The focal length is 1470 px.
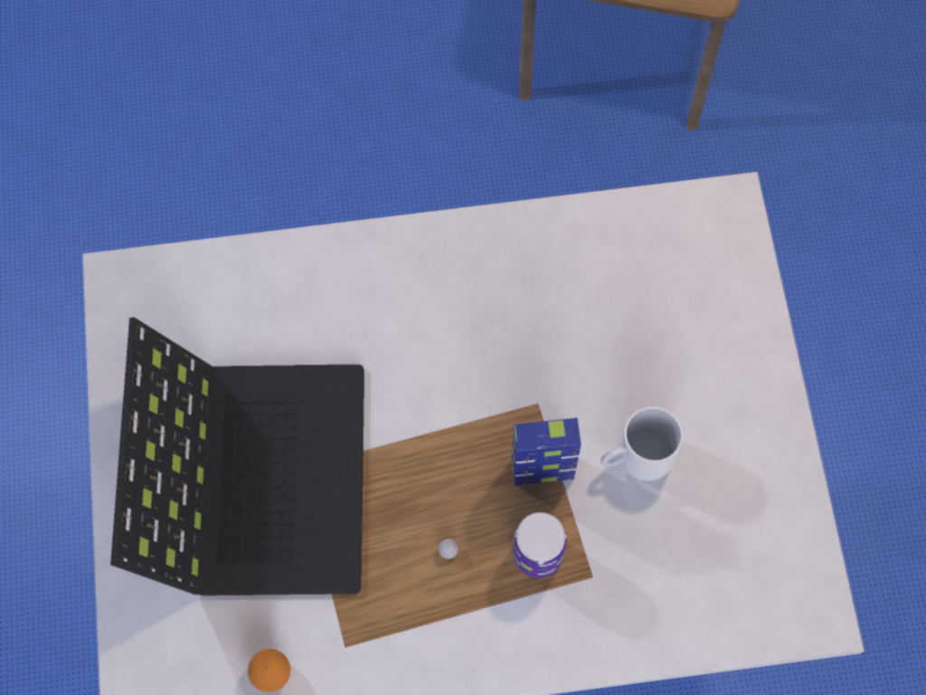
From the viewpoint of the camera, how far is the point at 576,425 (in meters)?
2.050

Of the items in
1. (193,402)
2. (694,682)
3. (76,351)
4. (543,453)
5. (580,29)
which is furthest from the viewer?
(580,29)

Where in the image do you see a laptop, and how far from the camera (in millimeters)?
[239,473], 2205 millimeters

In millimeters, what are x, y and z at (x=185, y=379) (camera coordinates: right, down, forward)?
(-411, 48, 2188)

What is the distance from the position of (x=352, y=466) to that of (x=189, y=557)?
0.895 feet

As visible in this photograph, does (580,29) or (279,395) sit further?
(580,29)

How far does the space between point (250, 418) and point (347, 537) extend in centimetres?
23.9

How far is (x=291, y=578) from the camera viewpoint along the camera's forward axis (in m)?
2.148

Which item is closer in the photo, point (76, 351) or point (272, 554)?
point (272, 554)

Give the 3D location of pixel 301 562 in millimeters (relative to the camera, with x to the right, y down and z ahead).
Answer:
(-236, 314, 2156)

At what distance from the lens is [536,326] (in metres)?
2.296

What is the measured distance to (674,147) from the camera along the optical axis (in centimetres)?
327.4

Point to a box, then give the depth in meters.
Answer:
(545, 451), 2.053 meters

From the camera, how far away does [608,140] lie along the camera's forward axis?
3.283 m

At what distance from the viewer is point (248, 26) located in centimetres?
340.3

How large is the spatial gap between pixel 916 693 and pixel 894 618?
147 mm

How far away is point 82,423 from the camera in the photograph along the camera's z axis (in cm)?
306.4

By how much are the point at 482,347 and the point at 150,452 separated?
536mm

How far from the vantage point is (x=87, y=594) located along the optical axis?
2.937 meters
